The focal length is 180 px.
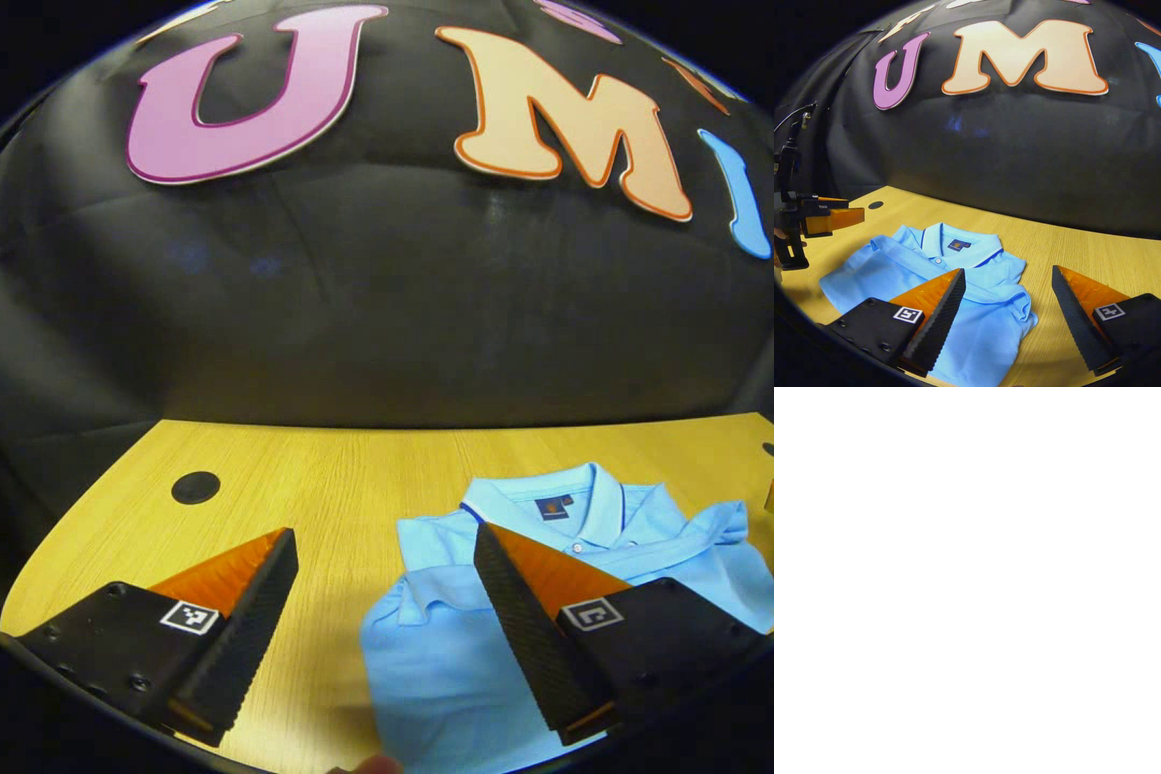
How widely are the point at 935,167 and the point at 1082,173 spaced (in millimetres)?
368

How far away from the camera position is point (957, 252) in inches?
12.25

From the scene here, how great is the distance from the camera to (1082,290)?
7.9 cm

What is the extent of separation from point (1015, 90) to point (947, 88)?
0.542 feet

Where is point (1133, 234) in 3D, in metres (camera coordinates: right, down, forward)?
(0.405, 0.119, 0.267)

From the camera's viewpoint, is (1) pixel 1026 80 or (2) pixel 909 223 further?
(2) pixel 909 223

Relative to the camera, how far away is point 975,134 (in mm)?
372

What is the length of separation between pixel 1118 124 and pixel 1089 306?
35.1cm

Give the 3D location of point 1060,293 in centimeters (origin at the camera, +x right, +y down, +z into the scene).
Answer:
(6.7, 9.0, 9.8)

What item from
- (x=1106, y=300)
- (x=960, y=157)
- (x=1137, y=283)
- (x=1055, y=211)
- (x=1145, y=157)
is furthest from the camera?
(x=960, y=157)

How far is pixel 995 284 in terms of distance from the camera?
0.231 meters

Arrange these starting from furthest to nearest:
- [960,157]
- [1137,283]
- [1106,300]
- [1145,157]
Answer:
1. [960,157]
2. [1145,157]
3. [1137,283]
4. [1106,300]

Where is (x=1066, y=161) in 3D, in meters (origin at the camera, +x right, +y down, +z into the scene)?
(0.197, -0.076, 0.299)

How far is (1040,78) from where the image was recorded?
0.252 m

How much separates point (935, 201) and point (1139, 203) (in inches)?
22.04

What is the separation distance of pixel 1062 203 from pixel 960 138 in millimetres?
293

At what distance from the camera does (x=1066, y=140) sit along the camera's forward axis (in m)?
0.283

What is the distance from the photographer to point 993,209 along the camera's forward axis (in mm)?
447

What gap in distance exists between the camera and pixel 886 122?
0.481 metres

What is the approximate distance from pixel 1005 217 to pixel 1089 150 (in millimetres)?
269

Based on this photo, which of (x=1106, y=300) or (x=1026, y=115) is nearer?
(x=1106, y=300)

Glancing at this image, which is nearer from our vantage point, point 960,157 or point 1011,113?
point 1011,113

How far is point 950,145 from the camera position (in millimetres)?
413
